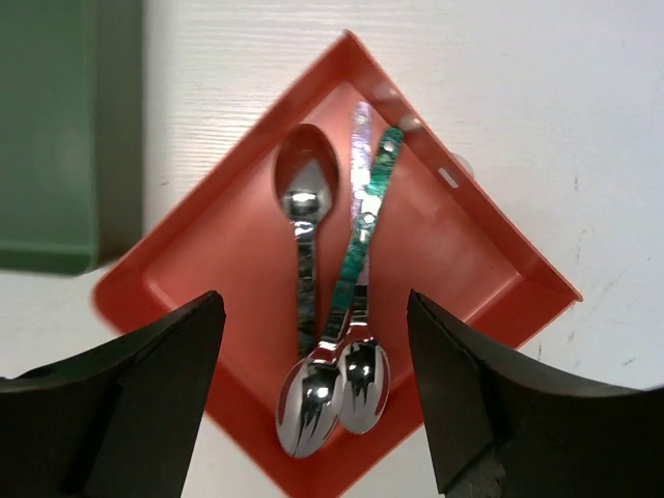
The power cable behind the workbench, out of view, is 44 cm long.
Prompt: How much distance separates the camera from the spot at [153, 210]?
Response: 270 mm

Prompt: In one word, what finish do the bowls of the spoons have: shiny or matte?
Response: Shiny

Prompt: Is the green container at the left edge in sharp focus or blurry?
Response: Blurry

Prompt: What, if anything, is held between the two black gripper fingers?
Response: The gripper isn't holding anything; its fingers are open.

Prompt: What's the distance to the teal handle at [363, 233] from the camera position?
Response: 253 mm

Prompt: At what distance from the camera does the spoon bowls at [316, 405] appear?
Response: 234 mm

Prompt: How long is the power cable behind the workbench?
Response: The power cable is 44 cm long.

